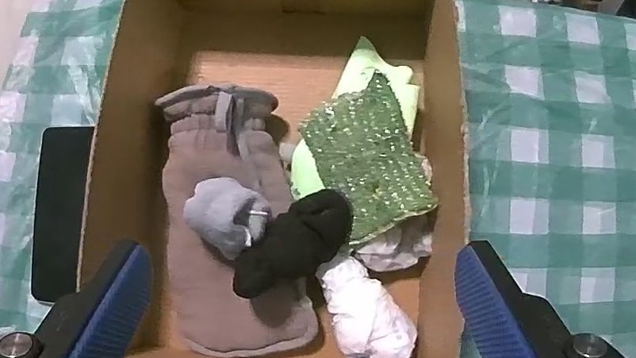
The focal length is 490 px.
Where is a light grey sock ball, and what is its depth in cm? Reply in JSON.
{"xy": [220, 212], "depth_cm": 29.8}
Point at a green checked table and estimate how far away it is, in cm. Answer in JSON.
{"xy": [605, 152], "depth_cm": 37.4}
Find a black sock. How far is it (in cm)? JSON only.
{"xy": [296, 244], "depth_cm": 31.0}
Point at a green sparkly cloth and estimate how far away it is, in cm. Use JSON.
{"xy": [367, 156], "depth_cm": 33.1}
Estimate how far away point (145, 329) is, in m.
0.35
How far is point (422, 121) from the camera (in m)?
0.39
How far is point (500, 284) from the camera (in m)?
0.09
